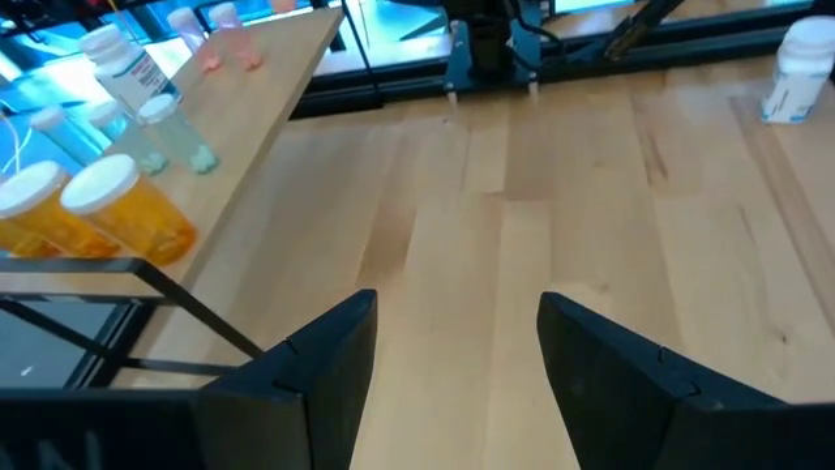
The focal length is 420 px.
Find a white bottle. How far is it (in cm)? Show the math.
Position in the image: (128, 73)
Opposite edges: (106, 88), (147, 55)
Size in pixels = √((147 − 106)² + (88 − 55)²) = 53 px
Real size ≈ 5.0 cm
Distance from the camera = focal length × real size ÷ size in pixels = 420 × 5.0 ÷ 53 = 39.6 cm
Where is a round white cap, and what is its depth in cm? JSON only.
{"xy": [102, 182], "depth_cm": 24.9}
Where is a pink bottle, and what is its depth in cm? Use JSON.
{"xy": [236, 37], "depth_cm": 43.1}
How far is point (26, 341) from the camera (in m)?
0.458
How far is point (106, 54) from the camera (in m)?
0.380
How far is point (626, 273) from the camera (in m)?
0.360
